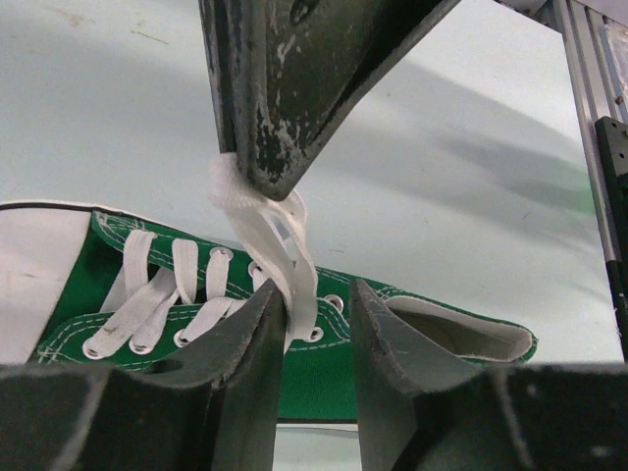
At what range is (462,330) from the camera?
0.197 m

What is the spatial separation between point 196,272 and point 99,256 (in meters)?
0.042

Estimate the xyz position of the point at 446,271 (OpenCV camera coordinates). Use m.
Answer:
(0.091, 0.024, 0.287)

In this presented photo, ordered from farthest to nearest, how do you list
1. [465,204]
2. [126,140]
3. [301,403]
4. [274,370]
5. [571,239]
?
[571,239], [465,204], [126,140], [301,403], [274,370]

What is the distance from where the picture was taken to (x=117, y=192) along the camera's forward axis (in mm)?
237

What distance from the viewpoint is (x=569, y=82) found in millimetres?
444

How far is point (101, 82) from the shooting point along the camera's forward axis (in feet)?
0.863

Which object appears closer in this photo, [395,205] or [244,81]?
[244,81]

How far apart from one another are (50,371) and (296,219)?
2.83 inches

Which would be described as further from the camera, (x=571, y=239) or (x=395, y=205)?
(x=571, y=239)

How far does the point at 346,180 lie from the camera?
293mm

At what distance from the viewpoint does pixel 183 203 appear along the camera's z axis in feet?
0.809

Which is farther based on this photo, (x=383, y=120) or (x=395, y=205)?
(x=383, y=120)

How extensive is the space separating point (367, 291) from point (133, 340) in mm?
97

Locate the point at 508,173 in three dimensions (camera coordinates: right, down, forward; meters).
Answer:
(0.164, -0.052, 0.351)

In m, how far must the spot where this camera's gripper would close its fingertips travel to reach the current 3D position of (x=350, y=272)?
0.116

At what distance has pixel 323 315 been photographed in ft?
0.578

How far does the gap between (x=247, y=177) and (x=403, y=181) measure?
0.238 meters

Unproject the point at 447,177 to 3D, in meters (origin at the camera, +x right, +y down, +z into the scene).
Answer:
(0.104, -0.045, 0.326)

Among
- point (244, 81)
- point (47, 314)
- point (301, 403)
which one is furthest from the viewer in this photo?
point (301, 403)

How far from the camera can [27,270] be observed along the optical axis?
167mm

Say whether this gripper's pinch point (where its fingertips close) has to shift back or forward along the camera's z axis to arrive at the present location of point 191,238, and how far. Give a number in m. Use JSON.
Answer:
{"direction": "forward", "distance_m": 0.046}

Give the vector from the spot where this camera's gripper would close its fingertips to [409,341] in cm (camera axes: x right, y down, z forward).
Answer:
(2.0, 0.4, -6.0)

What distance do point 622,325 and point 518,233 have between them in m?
0.106

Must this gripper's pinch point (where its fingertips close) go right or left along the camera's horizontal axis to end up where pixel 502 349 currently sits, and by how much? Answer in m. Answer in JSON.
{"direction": "right", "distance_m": 0.087}

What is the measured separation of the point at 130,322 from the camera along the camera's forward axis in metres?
0.161

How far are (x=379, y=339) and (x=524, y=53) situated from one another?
461 millimetres
